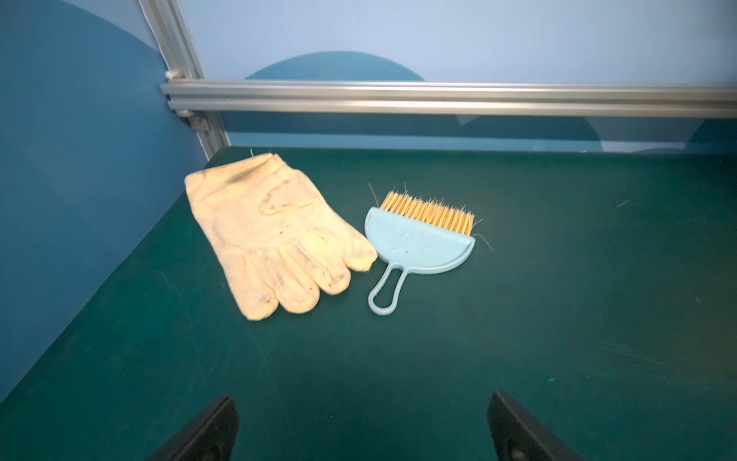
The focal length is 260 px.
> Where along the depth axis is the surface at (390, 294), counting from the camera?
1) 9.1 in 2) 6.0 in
1)
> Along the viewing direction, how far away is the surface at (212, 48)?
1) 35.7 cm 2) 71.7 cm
1)
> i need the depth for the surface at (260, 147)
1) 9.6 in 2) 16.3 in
2)
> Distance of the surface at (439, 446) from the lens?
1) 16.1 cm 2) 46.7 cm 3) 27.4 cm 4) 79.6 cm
1)
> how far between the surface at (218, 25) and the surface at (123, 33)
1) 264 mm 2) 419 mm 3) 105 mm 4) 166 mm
3)
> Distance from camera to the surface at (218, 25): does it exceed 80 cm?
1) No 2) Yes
1)
